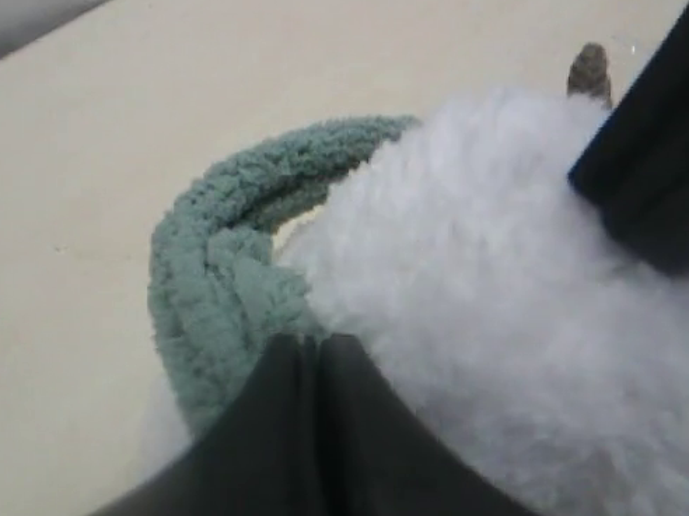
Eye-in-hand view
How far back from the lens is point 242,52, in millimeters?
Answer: 417 millimeters.
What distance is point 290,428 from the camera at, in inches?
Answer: 3.3 inches.
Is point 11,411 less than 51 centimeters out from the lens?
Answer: Yep.
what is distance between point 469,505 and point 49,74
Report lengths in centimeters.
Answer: 42.0 centimeters.
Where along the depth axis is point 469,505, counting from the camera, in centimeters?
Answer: 6.8 centimeters.
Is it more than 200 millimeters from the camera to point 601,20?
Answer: Yep.
